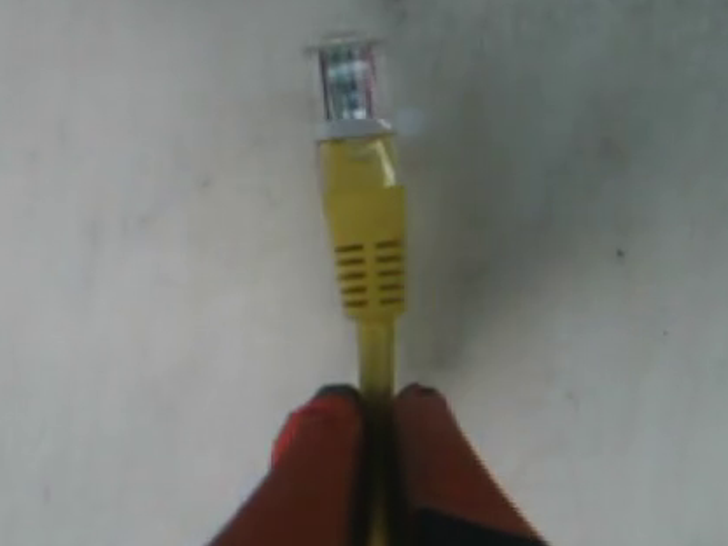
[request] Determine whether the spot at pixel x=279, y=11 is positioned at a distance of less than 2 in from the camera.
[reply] no
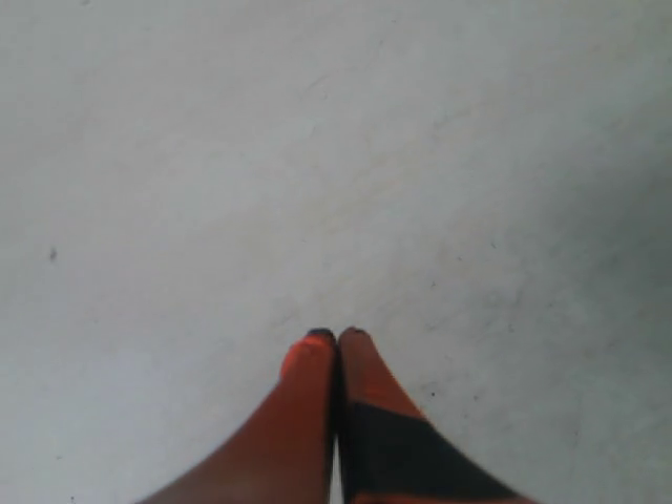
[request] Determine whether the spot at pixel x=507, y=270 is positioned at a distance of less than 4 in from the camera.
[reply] no
